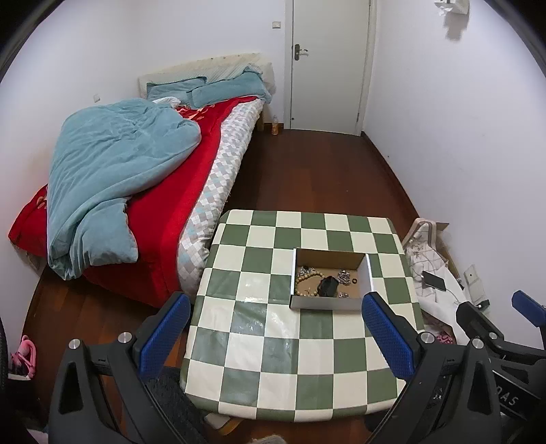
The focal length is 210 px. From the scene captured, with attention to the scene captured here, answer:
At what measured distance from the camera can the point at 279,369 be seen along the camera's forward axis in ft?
1.185

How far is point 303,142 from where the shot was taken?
2.025m

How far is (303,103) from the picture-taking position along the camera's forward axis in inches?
78.96

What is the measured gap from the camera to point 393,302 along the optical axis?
1.484 ft

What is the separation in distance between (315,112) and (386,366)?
94.90 inches

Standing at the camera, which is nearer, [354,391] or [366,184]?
[354,391]

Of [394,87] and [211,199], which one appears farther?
[394,87]

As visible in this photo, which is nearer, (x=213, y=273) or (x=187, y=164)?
(x=213, y=273)

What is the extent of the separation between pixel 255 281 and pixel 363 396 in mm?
374

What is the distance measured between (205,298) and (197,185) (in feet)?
1.375

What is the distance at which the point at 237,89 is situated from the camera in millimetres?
1595

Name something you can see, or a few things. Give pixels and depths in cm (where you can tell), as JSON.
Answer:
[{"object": "closed door", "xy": [329, 61], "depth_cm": 159.7}, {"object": "bed", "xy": [164, 191], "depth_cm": 65.5}, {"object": "beaded bracelet", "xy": [304, 278]}, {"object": "shallow white cardboard box", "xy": [328, 302], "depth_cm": 41.8}, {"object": "green-and-white checkered table", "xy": [273, 342], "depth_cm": 40.3}]

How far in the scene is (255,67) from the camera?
162.7 cm

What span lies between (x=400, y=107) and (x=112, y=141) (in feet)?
6.439

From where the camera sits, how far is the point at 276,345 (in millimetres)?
397

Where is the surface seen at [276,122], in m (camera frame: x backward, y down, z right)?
(-2.145, -1.241, 0.018)

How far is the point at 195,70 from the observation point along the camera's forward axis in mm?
1641

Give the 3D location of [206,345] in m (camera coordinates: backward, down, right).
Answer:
(-0.389, 0.246, -0.147)
